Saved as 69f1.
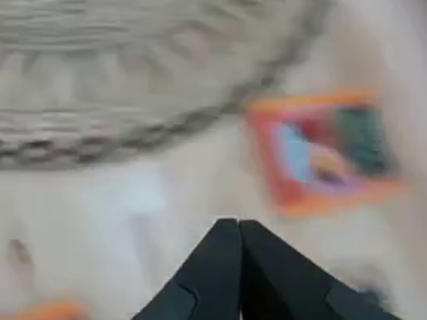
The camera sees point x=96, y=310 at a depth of 22.3 centimeters.
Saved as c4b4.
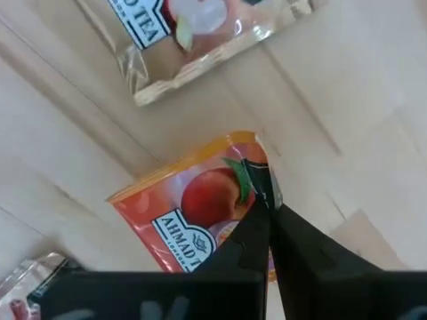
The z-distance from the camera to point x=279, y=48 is 10.6 centimeters.
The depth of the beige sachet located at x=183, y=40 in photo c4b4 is 10.1 centimeters.
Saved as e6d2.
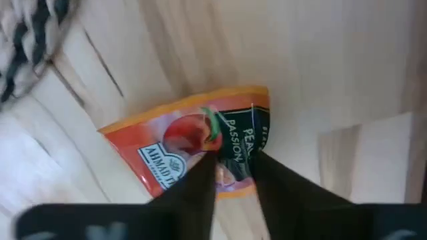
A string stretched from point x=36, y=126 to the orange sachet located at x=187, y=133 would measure 6.7 centimeters.
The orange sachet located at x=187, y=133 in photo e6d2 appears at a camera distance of 8.2 centimeters.
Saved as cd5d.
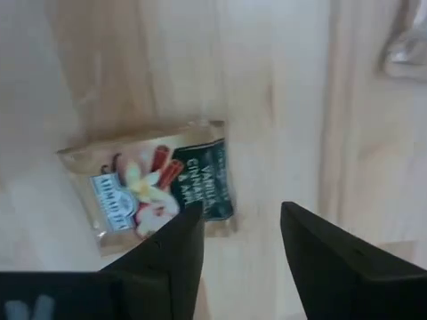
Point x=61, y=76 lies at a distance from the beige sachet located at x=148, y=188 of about 6.0 centimeters.
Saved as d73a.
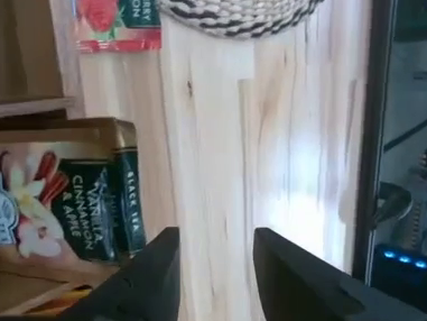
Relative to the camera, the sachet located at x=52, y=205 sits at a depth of 13.6 centimeters.
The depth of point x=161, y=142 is 23.5 centimeters.
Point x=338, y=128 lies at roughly 43.0 centimeters from the camera.
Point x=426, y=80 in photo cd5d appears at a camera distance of 13.0 centimeters.
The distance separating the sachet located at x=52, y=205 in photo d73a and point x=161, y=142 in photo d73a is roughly 10.6 centimeters.
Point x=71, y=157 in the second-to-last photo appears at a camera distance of 13.2 centimeters.
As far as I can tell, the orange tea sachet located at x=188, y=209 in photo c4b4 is 10.5 centimeters from the camera.
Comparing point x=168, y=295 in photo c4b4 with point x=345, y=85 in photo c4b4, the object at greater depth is point x=345, y=85 in photo c4b4.
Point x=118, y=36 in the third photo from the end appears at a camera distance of 7.1 centimeters.
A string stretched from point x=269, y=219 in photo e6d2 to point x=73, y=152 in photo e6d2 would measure 9.1 centimeters.
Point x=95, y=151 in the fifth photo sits 12.6 centimeters from the camera.
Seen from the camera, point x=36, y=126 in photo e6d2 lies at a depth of 9.2 centimeters.
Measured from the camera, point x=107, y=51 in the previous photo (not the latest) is 11.6 centimeters away.
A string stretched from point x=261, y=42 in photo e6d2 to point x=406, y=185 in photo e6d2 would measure 9.2 centimeters.
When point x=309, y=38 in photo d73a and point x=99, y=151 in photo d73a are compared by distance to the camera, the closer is point x=99, y=151 in photo d73a.
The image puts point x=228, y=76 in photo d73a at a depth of 27.4 centimeters.
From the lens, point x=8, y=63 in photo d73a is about 15.5 centimeters away.
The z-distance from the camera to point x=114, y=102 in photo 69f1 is 25.1 centimeters.
